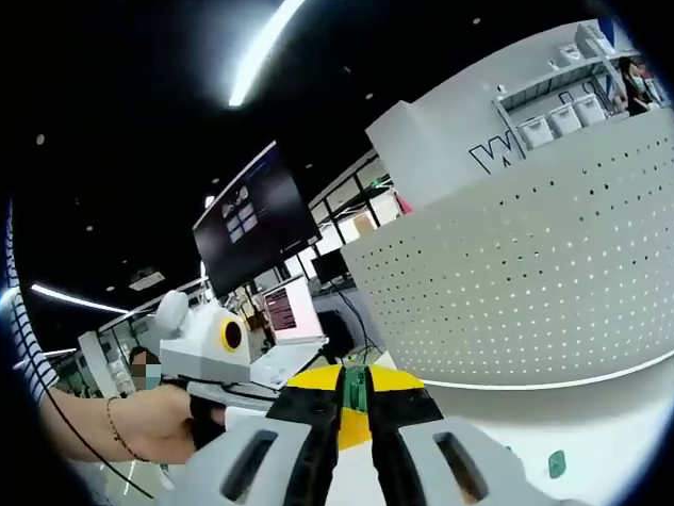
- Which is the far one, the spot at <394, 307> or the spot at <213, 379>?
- the spot at <394, 307>
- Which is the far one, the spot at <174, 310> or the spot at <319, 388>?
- the spot at <174, 310>
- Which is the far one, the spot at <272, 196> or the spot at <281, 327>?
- the spot at <281, 327>
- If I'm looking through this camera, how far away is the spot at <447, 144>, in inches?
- 89.0in
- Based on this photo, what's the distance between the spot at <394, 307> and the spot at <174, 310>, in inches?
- 15.4in
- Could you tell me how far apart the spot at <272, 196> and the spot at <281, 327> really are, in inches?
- 21.1in
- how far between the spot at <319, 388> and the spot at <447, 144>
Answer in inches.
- 114.2in
